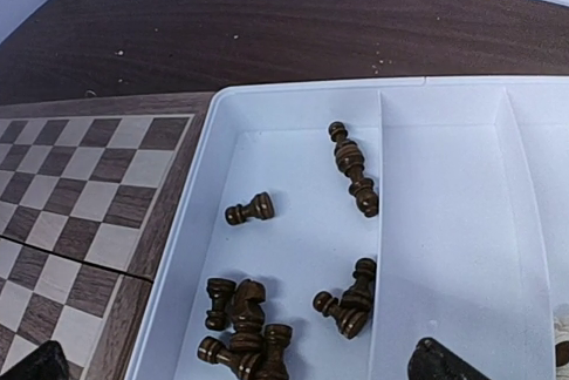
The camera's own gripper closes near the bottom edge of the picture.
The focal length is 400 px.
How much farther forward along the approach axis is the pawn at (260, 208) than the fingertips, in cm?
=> about 13.3 cm
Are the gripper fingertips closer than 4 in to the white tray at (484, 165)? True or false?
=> false
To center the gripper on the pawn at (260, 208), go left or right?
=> right
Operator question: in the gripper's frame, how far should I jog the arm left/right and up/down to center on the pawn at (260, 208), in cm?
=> right by 1.3 cm and down by 3.0 cm
